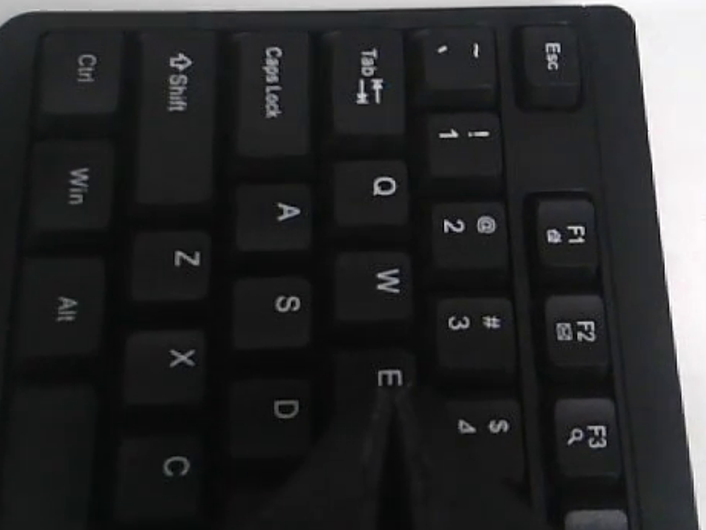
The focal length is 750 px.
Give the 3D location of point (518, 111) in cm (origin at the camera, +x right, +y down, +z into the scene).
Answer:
(3.5, -3.2, 15.8)

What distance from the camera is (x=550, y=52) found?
0.160 meters

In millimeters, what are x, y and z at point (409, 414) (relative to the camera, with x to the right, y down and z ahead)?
(8, 21, 103)

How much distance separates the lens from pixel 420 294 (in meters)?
0.147

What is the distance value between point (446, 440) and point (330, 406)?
0.159ft

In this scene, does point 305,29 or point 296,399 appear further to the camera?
point 305,29

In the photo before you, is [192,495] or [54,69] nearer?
[192,495]

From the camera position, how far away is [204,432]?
5.51 inches

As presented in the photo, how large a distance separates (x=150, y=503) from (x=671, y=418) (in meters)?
0.097

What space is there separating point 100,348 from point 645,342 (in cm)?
10.4

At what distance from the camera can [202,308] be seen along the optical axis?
146mm

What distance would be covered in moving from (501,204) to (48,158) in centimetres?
9.1

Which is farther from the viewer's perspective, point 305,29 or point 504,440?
point 305,29

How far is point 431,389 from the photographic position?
14.3cm

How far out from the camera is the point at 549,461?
0.138 metres

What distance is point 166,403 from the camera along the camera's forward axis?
14.0cm

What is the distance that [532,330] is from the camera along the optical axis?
0.479 ft

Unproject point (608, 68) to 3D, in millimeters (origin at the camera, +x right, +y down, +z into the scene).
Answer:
(55, -43, 162)

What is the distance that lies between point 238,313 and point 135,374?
0.85 inches

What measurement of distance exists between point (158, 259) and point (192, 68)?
0.041 metres

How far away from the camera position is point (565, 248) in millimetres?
148
